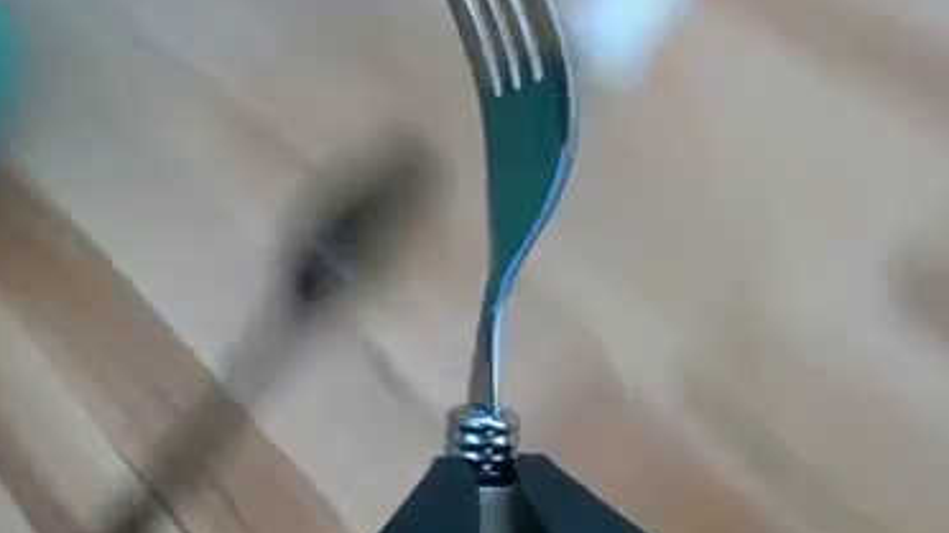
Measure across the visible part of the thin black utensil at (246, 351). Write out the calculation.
True size ≈ 15.7 cm
Opposite edges: (108, 514), (422, 145)
Size in pixels = √((422 - 108)² + (514 - 145)²) = 485 px
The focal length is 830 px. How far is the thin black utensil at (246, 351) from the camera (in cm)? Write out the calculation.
Depth = focal length · true size / size in pixels = 830 · 15.7 / 485 = 26.9 cm
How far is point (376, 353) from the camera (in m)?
0.244
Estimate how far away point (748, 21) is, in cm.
21.5
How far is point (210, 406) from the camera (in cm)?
26.4
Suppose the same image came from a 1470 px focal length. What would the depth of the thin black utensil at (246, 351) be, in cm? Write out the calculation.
Depth = focal length · true size / size in pixels = 1470 · 15.7 / 485 = 47.6 cm
